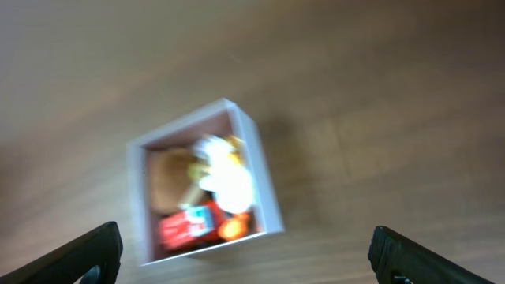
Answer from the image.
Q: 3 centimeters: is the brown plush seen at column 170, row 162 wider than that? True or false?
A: true
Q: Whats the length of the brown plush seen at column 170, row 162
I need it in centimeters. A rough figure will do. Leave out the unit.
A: 10
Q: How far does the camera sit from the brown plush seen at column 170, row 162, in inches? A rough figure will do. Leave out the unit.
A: 16
